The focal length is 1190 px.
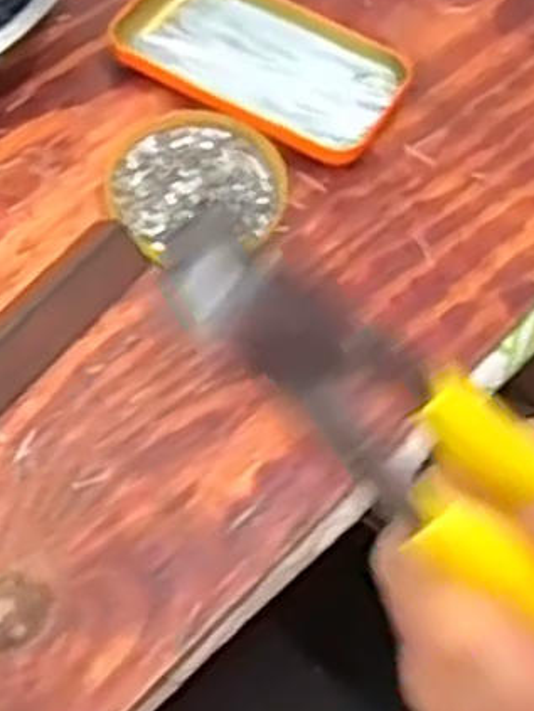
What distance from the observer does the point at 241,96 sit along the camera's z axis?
599 millimetres

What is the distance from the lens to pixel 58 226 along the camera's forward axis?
55.0 cm

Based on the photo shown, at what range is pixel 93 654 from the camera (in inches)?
18.20

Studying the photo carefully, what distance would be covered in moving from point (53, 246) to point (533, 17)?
293 mm

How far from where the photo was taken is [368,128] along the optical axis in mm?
588

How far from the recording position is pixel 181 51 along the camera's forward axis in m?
0.61

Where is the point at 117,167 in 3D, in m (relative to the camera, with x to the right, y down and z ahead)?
(-0.072, -0.090, 0.566)

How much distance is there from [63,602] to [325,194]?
0.23 meters

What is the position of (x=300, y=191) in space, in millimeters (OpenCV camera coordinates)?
(16, -79, 570)

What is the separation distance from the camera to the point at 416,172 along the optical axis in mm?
581

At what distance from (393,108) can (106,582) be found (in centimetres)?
27.6

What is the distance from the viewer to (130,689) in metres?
0.46

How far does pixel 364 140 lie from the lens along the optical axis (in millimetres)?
583

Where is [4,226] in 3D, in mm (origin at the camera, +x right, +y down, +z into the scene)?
(-123, -60, 550)

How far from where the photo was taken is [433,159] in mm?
588

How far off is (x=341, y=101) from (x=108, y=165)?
0.12m
